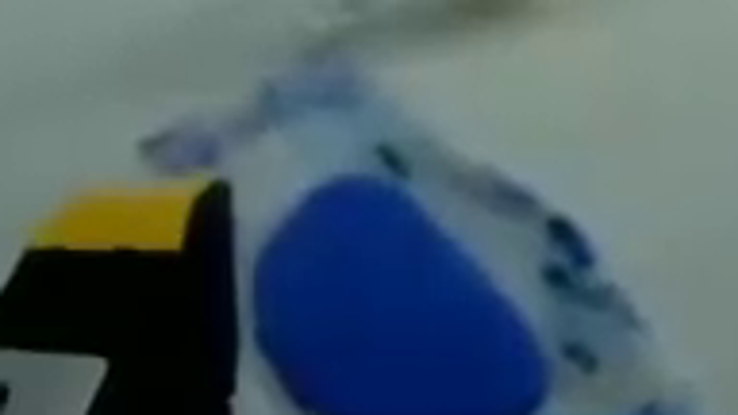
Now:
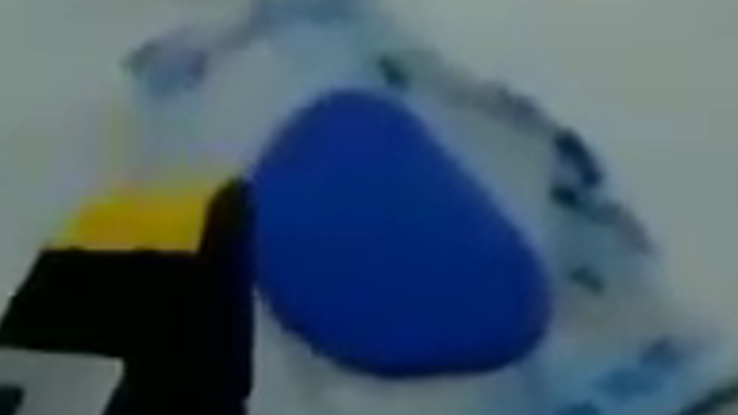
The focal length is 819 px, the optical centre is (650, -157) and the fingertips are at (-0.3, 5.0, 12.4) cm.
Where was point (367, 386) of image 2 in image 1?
out of view
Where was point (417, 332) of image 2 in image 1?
[415, 402]
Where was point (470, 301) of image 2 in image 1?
[467, 375]
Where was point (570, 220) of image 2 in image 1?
[564, 300]
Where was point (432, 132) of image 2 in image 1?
[431, 217]
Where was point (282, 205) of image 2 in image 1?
[286, 286]
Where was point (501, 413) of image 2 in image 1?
out of view
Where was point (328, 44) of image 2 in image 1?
[331, 132]
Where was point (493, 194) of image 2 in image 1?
[491, 276]
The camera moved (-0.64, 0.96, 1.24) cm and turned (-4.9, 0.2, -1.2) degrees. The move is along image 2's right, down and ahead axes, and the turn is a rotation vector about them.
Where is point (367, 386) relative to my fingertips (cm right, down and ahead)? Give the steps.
Same point in image 1: out of view, so can't triangulate
Depth by eye ≈ 16.4 cm
Right of the camera ≈ -7.2 cm
Down from the camera ≈ 13.7 cm
Offset = (right, down, depth) - fingertips = (-7.2, 13.7, 16.4) - (-0.3, 5.0, 12.4) = (-6.9, 8.7, 4.0) cm
If I closed now, would that point be between the fingertips? no
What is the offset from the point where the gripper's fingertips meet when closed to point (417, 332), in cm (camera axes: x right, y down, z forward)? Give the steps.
Same point in image 1: (415, 402)
Lens distortion: too large to triangulate
Depth by eye ≈ 17.7 cm
Right of the camera ≈ -6.0 cm
Down from the camera ≈ 12.6 cm
Offset = (right, down, depth) - fingertips = (-6.0, 12.6, 17.7) - (-0.3, 5.0, 12.4) = (-5.7, 7.6, 5.3) cm
If I closed now, would that point be between the fingertips? no
